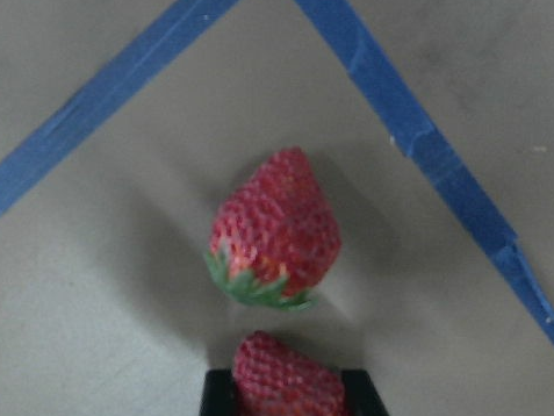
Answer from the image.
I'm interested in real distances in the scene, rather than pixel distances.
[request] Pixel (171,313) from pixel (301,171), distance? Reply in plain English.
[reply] Best guess: 5.5cm.
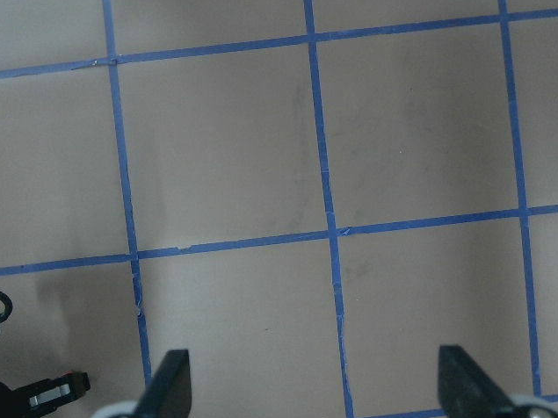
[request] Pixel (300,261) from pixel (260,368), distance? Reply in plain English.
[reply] Best guess: 14.2cm.
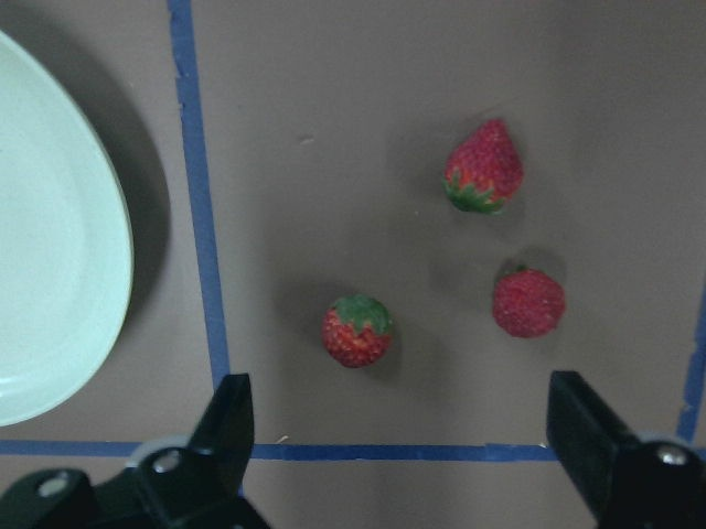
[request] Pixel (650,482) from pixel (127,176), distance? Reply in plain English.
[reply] Best guess: 22.4cm.
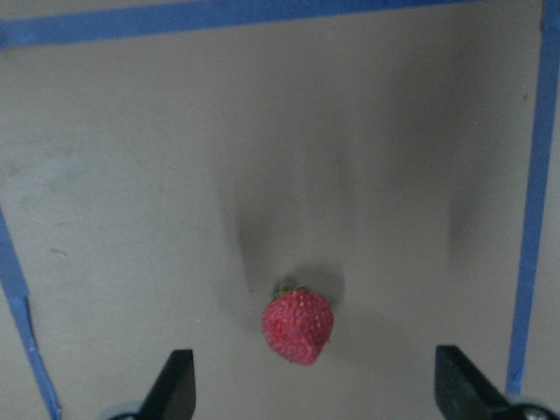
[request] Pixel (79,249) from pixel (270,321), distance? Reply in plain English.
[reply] Best guess: 8.7cm.
